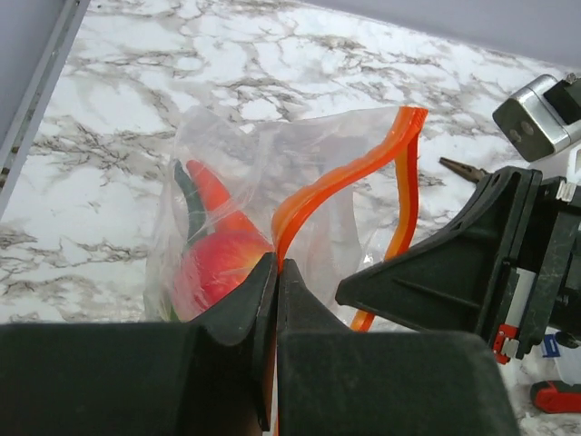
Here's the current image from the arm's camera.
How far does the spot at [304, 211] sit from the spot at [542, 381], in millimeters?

464 mm

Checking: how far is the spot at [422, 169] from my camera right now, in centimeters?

52.8 cm

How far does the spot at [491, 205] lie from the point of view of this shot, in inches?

7.1 in

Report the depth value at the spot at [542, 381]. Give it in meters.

0.434 m

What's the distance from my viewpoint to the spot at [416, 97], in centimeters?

58.7 cm

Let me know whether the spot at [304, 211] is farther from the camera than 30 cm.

no

